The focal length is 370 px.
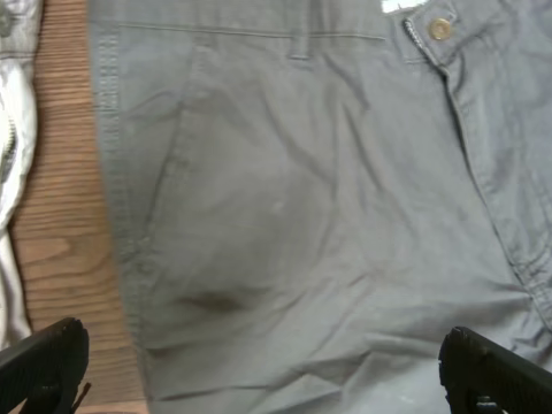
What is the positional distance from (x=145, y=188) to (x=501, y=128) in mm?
262

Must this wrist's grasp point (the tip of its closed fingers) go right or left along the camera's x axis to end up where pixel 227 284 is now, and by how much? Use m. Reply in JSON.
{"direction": "left", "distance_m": 0.032}

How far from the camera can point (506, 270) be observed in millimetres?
290

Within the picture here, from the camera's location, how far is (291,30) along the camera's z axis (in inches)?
10.07

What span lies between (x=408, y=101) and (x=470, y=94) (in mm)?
47

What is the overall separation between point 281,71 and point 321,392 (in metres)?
0.237

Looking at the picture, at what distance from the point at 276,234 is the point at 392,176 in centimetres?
9.4

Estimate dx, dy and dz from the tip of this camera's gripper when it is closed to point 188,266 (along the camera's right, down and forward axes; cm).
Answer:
(-5.9, 0.8, 16.7)

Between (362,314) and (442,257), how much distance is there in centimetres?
7.4

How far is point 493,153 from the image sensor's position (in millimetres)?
280

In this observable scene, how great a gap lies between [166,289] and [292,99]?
0.160 meters

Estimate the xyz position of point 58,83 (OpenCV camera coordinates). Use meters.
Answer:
(-0.144, -0.082, 0.242)

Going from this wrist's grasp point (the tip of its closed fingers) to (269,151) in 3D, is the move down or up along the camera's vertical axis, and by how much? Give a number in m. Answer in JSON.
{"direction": "up", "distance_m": 0.073}

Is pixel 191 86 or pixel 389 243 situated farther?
pixel 389 243

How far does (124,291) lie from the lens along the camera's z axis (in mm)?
259

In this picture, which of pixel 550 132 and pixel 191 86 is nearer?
pixel 191 86

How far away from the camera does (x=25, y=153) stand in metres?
0.214

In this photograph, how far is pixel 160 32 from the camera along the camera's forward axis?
9.71 inches

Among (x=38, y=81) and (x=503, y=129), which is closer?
(x=38, y=81)

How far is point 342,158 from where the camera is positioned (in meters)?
0.268

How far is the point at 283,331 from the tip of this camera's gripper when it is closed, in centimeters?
18.8

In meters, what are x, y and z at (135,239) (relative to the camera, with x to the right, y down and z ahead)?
(-0.098, 0.023, 0.256)

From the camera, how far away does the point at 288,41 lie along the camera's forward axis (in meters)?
0.256

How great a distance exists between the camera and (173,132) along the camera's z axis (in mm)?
253

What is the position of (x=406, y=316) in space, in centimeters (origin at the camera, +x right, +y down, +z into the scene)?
(9.8, 8.3, 28.4)
